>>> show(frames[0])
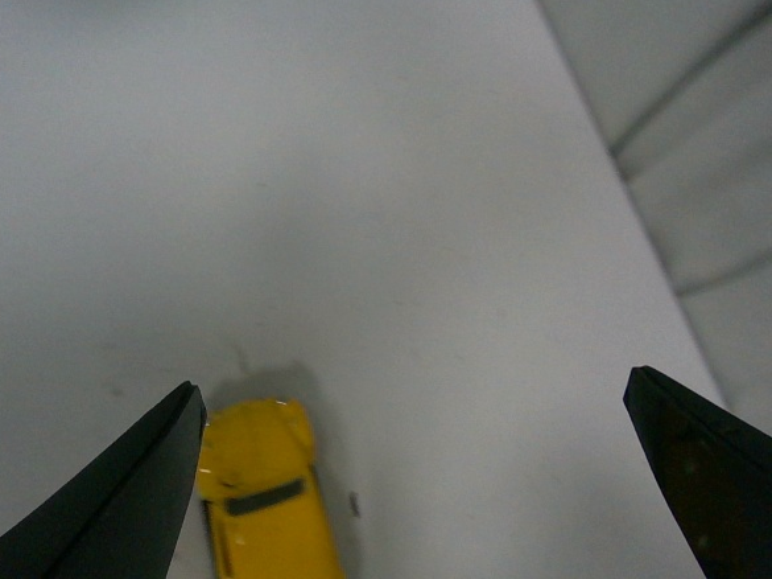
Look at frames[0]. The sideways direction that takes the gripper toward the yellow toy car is left.
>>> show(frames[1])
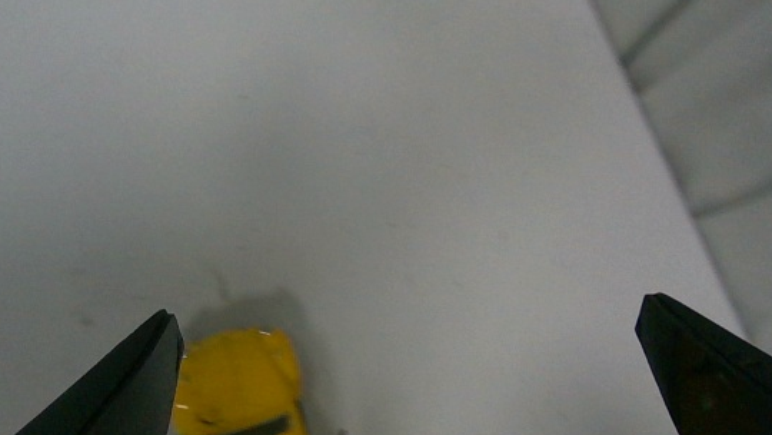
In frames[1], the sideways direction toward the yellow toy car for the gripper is left.
